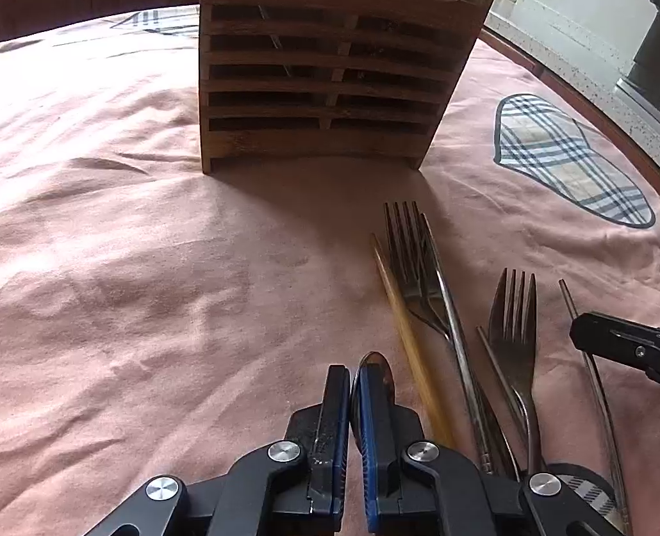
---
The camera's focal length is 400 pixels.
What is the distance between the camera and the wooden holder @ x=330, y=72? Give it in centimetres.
18.3 cm
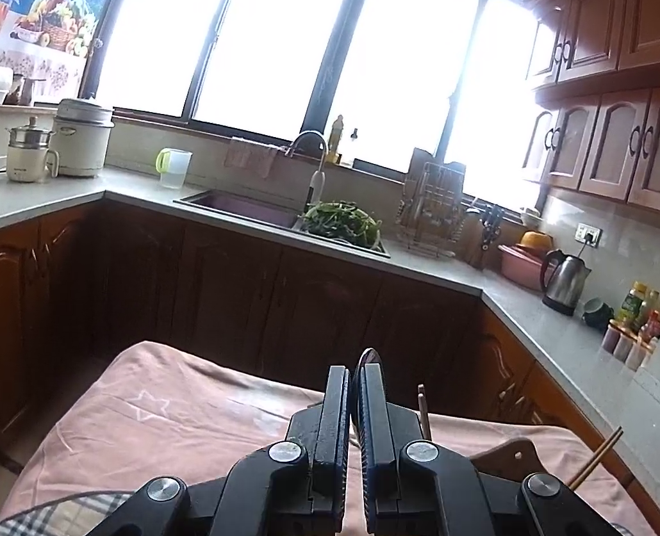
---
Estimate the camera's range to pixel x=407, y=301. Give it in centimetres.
135.0 cm
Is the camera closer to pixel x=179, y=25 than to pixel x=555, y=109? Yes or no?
no
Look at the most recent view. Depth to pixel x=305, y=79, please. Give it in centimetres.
185.7 cm
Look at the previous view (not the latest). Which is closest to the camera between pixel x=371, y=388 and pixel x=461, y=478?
pixel x=461, y=478
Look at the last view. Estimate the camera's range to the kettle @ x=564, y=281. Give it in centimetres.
134.1 cm
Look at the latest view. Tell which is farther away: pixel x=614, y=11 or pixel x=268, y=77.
pixel x=268, y=77
